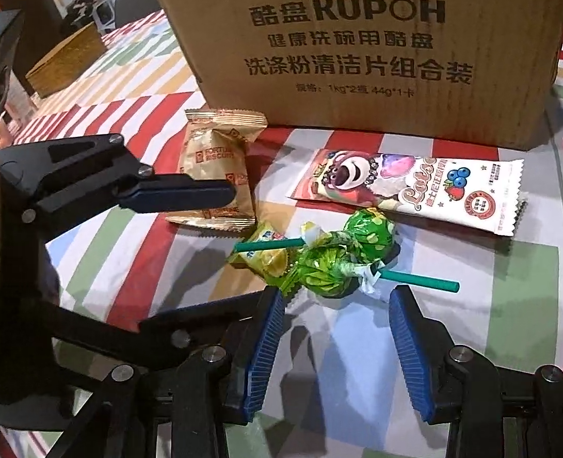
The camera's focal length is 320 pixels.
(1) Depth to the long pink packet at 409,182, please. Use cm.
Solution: 14.0 centimeters
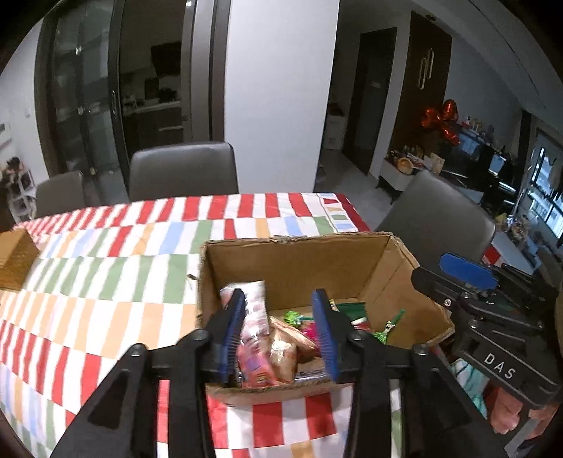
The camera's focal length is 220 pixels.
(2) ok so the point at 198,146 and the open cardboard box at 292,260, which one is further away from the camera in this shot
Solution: the point at 198,146
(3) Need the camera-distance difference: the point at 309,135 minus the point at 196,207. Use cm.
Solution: 69.5 centimeters
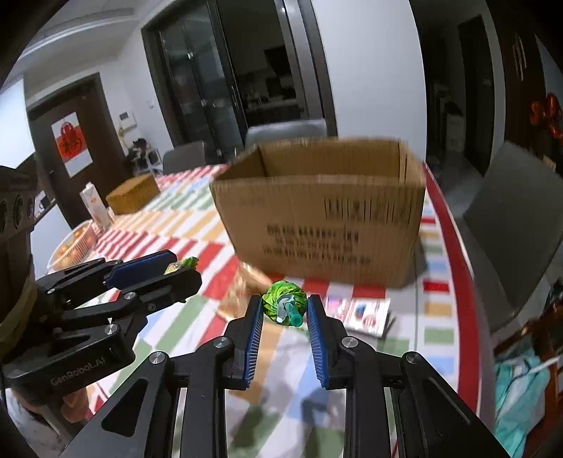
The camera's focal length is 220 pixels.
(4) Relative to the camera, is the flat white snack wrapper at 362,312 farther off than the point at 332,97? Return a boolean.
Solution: false
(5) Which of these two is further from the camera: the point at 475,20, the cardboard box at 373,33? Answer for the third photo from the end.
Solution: the cardboard box at 373,33
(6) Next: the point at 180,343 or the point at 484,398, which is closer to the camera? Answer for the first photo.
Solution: the point at 484,398
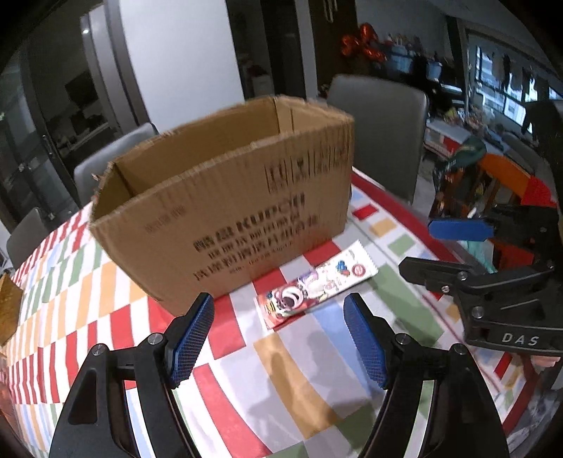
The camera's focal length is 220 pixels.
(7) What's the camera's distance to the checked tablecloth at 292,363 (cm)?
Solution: 17.7 centimeters
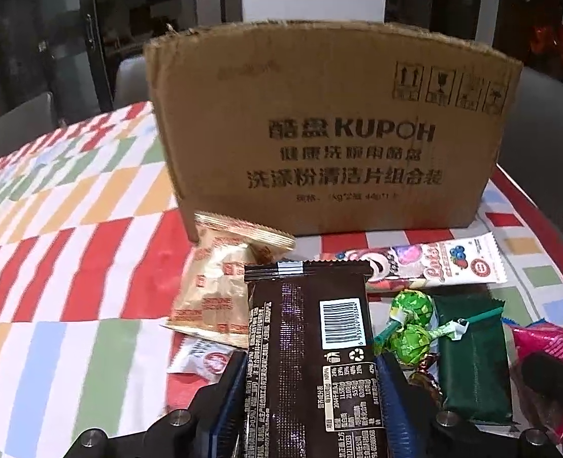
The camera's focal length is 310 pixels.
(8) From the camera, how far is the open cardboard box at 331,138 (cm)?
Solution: 18.0 centimeters
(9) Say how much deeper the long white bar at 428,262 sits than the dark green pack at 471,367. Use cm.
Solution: 4.4 centimeters
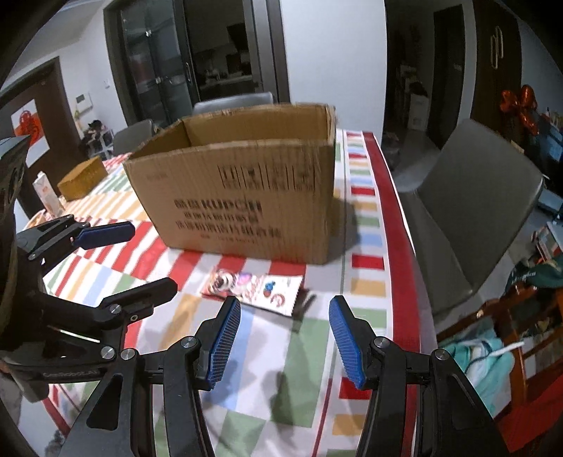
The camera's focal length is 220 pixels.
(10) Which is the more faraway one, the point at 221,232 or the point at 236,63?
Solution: the point at 236,63
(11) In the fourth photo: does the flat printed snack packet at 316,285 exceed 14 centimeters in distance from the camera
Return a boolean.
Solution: true
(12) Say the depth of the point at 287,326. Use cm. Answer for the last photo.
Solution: 20.6 centimeters
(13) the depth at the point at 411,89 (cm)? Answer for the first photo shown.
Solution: 15.2 centimeters
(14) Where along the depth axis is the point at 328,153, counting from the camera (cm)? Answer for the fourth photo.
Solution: 16.5 centimeters
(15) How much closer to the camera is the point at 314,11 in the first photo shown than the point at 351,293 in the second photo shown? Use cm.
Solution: 19.2 centimeters
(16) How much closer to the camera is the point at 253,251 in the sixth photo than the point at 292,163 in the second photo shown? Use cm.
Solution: 107.1 centimeters
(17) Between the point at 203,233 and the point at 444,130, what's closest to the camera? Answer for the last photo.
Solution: the point at 203,233
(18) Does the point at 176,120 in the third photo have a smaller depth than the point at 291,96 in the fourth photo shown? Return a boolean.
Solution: true
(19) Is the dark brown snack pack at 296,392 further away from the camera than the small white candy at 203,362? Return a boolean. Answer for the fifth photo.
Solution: false
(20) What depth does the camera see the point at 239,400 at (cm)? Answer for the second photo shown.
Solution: 14.8 centimeters
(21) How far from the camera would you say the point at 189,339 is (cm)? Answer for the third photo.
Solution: 25.2 centimeters
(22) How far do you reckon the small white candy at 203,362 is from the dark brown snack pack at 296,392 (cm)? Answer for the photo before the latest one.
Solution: 7.1 centimeters
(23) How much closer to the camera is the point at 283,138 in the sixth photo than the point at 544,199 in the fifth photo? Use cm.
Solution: 22.6 centimeters
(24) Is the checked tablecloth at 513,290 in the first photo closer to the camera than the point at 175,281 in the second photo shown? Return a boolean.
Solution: true
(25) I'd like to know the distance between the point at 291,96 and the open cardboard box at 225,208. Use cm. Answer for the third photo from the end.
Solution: 323.1 centimeters
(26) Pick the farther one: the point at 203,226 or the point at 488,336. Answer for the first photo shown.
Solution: the point at 203,226
